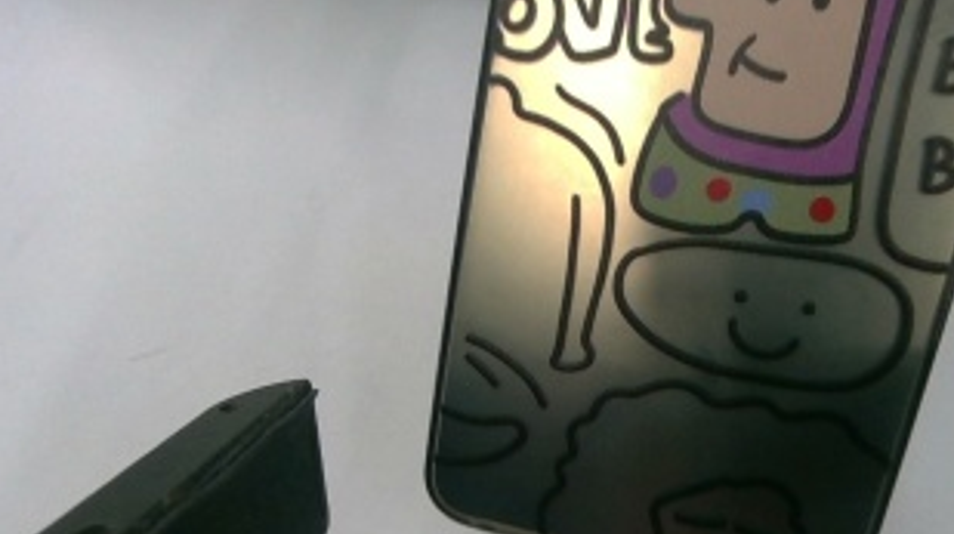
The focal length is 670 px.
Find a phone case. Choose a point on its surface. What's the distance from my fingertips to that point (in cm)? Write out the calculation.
Where the fingertips would meet: at (631, 409), depth ≈ 11.4 cm
Phone case: at (727, 149), depth ≈ 10.2 cm
Ahead = object depth - fingertip depth = 10.2 - 11.4 = -1.2 cm
Right of the fingertips ≈ 1.4 cm
Down from the fingertips ≈ -4.0 cm
Total distance = √(ahead² + right² + down²) = √((-1.2)² + 1.4² + (-4.0)²) = 4.4 cm
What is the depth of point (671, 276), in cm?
10.7
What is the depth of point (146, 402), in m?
0.184
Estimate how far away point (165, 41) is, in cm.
24.0
